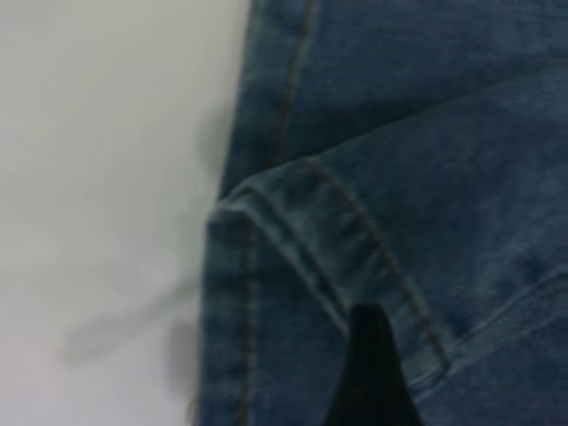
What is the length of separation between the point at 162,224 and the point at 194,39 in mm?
53

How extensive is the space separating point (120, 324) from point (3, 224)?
4.4 centimetres

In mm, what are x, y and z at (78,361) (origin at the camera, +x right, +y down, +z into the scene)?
(-56, 38, 147)

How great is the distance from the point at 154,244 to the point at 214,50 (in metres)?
0.057

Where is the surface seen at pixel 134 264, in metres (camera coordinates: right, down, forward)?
(-0.042, 0.012, 0.149)

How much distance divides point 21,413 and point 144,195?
67 millimetres

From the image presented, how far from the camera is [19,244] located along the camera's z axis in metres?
0.153

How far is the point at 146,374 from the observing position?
146 millimetres

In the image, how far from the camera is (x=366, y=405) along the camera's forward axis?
0.086 metres

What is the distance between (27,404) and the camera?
0.147 m

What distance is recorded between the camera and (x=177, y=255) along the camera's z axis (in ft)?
0.490

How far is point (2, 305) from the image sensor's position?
0.150 metres

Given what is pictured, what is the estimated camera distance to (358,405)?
0.086 metres

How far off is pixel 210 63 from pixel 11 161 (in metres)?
0.063

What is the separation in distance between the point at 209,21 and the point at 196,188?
0.156 feet

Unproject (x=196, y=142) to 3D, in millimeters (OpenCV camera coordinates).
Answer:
(-26, -22, 152)

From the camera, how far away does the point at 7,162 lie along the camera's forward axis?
155mm

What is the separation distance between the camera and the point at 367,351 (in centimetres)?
10.3
